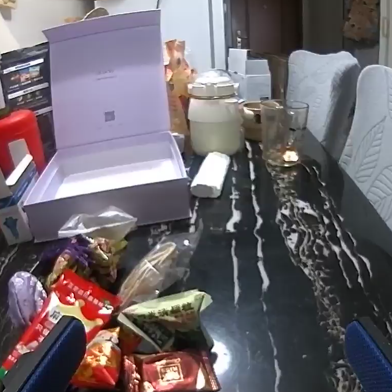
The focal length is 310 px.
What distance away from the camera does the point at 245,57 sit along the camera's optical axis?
91.6 cm

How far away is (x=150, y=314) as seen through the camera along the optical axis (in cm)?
22.3

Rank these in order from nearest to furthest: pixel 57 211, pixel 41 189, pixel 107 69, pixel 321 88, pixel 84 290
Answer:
pixel 84 290 → pixel 57 211 → pixel 41 189 → pixel 107 69 → pixel 321 88

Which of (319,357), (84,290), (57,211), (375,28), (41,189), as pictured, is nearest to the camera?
(319,357)

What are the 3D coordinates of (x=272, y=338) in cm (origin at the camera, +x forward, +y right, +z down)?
(23.9, 6.3, 11.9)

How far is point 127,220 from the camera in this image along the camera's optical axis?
35.2 cm

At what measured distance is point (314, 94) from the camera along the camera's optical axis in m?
0.82

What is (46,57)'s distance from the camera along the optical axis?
0.53 meters

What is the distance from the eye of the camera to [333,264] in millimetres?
313

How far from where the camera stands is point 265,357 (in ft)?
0.73

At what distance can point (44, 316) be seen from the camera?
9.04 inches

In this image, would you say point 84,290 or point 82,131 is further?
point 82,131

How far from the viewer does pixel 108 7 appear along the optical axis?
1.06m

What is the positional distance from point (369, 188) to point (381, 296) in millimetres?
291

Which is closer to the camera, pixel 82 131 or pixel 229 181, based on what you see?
pixel 229 181

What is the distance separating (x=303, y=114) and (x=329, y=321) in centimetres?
36.3

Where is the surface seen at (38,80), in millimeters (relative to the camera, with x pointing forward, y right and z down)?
(530, -308, -231)

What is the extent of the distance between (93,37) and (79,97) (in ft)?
0.41

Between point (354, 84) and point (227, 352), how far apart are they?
66.2 cm

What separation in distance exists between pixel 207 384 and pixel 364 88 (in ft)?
1.87

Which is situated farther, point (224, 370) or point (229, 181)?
point (229, 181)

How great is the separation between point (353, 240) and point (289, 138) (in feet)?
0.76

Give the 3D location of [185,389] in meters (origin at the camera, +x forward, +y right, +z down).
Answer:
(0.196, -0.009, 0.139)
